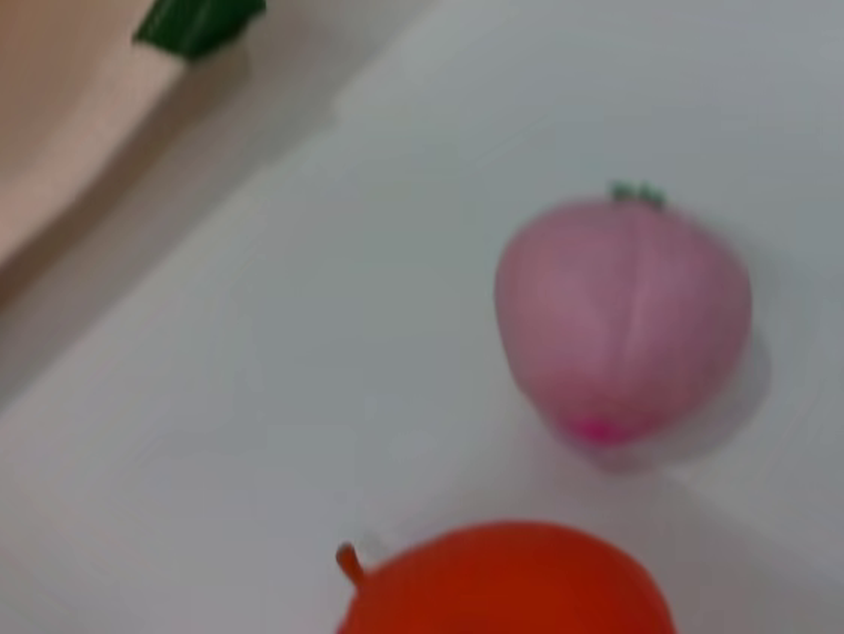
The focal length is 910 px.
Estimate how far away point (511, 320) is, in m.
0.239
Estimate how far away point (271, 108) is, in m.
0.346
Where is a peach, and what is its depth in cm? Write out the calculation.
Position in the image: (623, 316)
Edge pixels: (539, 215), (699, 407)
Size in the image = √((699 − 539)² + (407 − 215)²) = 250 px
Physical size ≈ 6.3 cm
Depth = focal length × physical size / size in the image = 910 × 6.3 / 250 = 22.9 cm
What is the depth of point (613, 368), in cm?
22.3
